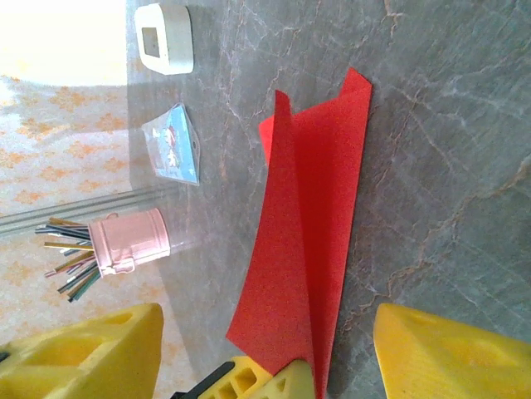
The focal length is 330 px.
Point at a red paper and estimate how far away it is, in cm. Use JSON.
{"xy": [284, 320], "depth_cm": 14.9}
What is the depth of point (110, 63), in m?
0.531
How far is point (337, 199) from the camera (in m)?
0.158
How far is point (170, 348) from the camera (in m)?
0.718
